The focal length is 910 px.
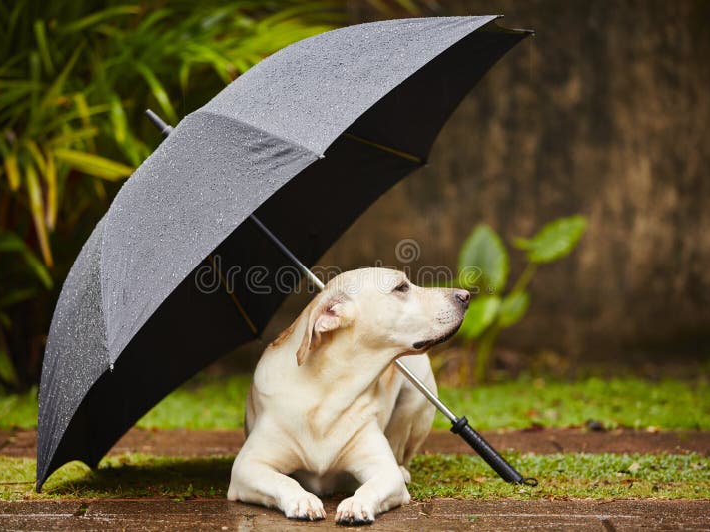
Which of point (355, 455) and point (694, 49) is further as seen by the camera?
point (694, 49)

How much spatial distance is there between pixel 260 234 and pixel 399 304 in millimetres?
846

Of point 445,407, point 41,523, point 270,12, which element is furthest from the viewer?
point 270,12

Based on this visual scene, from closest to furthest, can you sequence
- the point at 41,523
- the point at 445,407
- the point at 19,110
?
the point at 41,523 < the point at 445,407 < the point at 19,110

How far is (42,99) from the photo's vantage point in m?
5.97

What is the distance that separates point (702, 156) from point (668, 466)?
414 centimetres

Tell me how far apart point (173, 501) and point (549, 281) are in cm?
463

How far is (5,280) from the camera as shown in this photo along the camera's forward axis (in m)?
6.23

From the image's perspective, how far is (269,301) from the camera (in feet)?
13.5

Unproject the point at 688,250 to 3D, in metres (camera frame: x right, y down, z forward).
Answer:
(2.72, -0.13, 7.43)

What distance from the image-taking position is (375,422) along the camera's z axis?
3425 mm

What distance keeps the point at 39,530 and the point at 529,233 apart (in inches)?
205

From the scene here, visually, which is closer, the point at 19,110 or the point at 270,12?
the point at 19,110

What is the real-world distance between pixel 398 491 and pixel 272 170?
1.21m

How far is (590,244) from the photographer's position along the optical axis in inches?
292

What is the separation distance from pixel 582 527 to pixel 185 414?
3.32 metres

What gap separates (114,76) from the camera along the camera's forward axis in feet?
19.9

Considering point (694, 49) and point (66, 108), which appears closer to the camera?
point (66, 108)

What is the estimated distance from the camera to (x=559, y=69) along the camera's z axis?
24.3ft

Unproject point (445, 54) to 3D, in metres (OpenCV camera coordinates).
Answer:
(0.38, -0.88, 3.78)

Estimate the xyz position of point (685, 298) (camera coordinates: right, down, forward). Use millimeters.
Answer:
(2696, 269, 7419)

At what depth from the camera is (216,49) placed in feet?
19.9

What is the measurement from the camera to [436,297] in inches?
133
